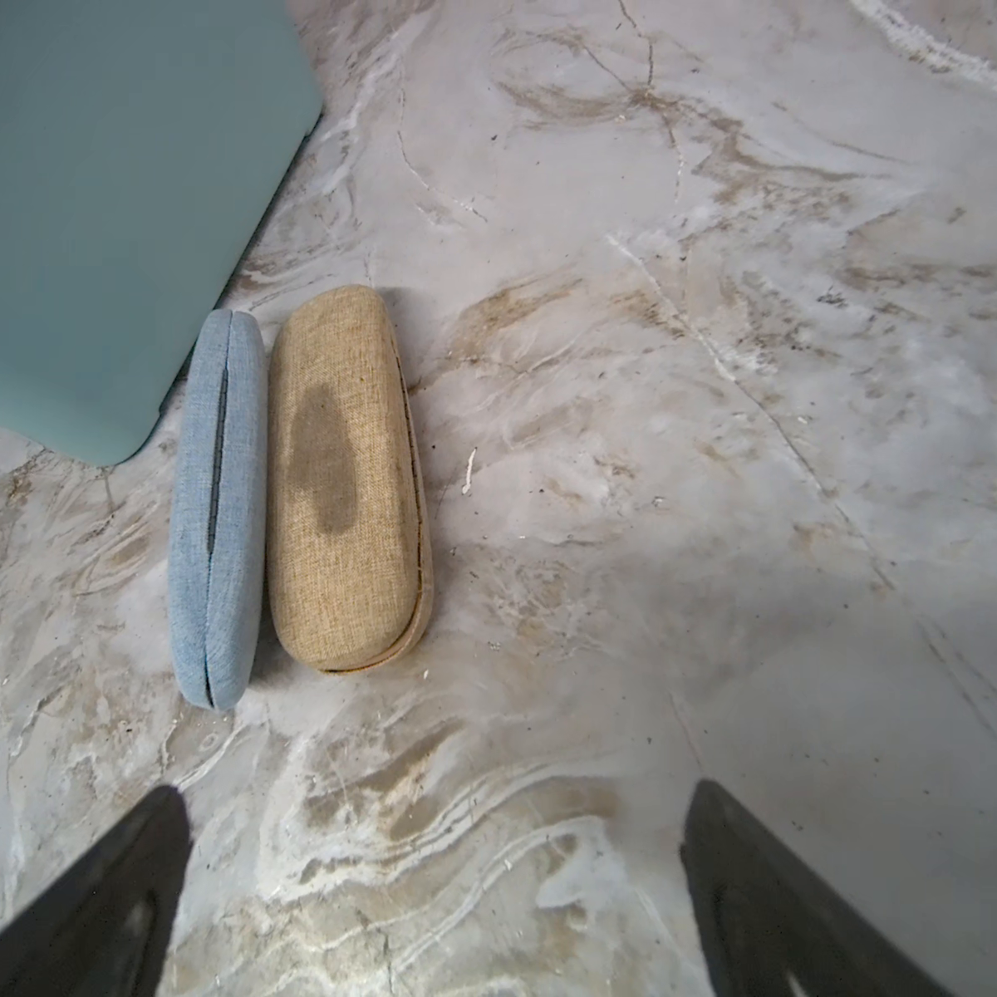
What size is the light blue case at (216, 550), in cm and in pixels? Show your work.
Actual size ≈ 14.5 cm
Edges: (208, 707), (229, 312)
Apparent size = √((229 - 208)² + (707 - 312)²) = 396 px
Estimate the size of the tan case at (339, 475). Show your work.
Actual size ≈ 15.3 cm
Edges: (323, 294), (358, 669)
Apparent size = √((358 - 323)² + (669 - 294)²) = 377 px
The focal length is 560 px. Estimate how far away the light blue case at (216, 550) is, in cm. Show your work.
Depth = focal length × actual size / apparent size = 560 × 14.5 / 396 = 20.5 cm
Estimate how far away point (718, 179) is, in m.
0.237
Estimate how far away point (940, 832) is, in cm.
14.3
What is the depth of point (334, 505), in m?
0.209
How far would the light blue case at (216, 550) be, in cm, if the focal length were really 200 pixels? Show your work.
Depth = focal length × actual size / apparent size = 200 × 14.5 / 396 = 7.3 cm
